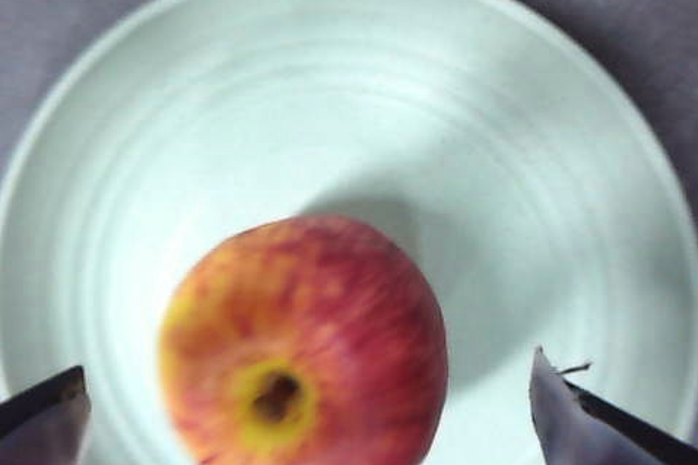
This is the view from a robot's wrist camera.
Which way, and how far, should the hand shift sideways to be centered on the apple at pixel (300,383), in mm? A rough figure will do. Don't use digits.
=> Three millimetres left.
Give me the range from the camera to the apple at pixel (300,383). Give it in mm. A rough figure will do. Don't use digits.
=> One hundred thirty-six millimetres.
